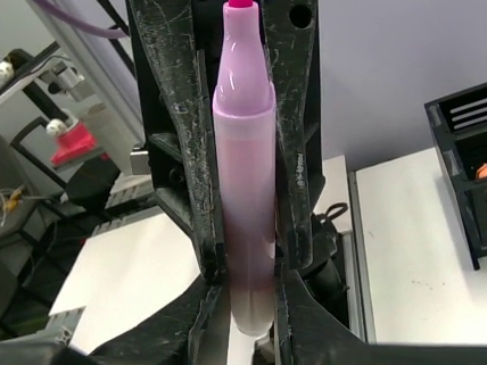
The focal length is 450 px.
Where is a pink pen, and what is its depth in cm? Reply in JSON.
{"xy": [244, 99], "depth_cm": 9.7}
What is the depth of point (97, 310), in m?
0.791
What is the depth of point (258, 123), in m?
0.100
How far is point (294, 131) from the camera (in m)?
0.126
